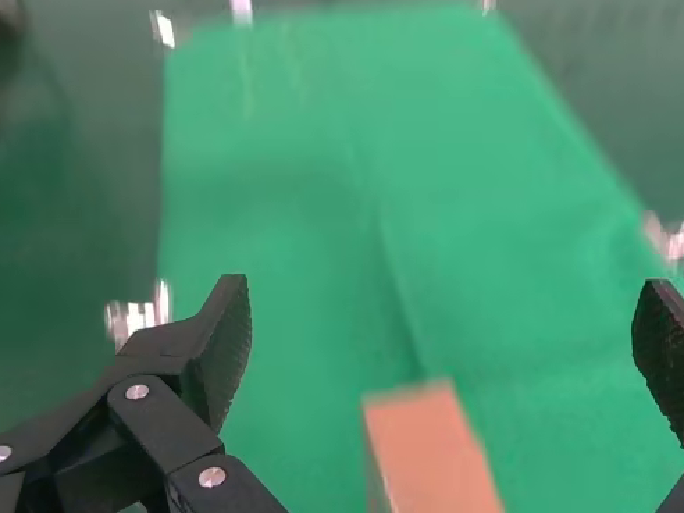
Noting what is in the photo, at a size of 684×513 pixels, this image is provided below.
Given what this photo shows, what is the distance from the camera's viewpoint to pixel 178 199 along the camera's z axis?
2.822 ft

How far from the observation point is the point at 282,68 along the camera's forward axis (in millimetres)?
1065

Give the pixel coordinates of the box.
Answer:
(435, 463)

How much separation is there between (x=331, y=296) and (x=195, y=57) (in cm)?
62.7

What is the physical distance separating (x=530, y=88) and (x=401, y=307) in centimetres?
47.4

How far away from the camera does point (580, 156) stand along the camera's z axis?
822 millimetres

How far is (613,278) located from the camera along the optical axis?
677 mm

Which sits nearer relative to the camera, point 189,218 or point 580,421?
point 580,421

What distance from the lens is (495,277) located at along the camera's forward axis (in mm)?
702

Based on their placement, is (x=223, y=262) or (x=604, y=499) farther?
(x=223, y=262)

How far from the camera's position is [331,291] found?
716 mm

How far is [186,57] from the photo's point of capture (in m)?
1.126

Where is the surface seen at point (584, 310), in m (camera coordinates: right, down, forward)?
(0.271, 0.061, 0.653)

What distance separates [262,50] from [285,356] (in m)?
0.660

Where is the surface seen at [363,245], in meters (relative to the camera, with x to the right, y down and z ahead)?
(0.029, -0.014, 0.762)

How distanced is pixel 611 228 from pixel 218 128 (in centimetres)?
59.9

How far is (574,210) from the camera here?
75.6cm
